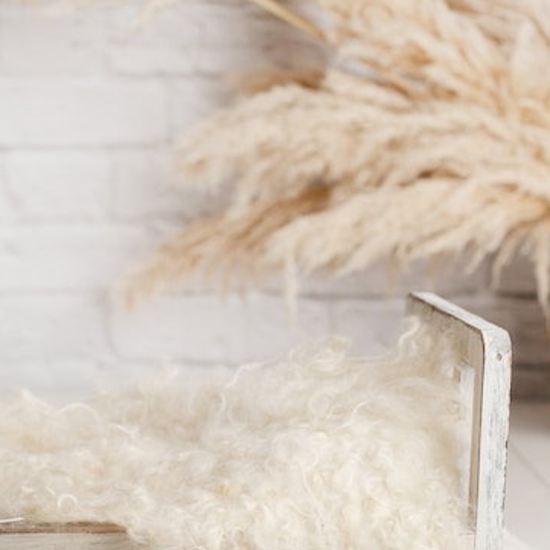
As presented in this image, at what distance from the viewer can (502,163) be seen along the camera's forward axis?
120 cm

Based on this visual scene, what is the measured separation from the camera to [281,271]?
1.35 metres

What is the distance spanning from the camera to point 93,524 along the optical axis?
2.05ft

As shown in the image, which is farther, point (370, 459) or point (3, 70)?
point (3, 70)

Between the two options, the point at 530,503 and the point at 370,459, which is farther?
the point at 530,503

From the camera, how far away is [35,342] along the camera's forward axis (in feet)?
4.46

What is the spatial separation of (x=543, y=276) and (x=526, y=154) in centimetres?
13

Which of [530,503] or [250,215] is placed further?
[250,215]

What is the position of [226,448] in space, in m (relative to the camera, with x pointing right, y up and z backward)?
(-0.03, -0.11, -0.69)

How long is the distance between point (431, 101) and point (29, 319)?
21.0 inches

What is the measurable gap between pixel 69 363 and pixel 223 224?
0.26 m

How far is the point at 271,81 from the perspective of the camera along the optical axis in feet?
4.25

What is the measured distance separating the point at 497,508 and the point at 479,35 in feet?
2.33

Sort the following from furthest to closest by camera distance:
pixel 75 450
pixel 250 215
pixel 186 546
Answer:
pixel 250 215, pixel 75 450, pixel 186 546

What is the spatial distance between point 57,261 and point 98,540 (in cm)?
76

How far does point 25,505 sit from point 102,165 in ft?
2.46

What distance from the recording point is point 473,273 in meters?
1.38

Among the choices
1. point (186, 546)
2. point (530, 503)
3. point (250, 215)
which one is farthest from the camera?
point (250, 215)

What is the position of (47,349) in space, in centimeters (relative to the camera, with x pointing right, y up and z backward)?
(-27, -9, -136)

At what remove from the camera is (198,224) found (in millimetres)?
1306

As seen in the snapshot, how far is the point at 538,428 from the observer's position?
4.19 feet

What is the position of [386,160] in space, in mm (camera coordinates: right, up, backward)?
(119, 123, -1236)

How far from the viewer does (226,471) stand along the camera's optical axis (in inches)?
25.9
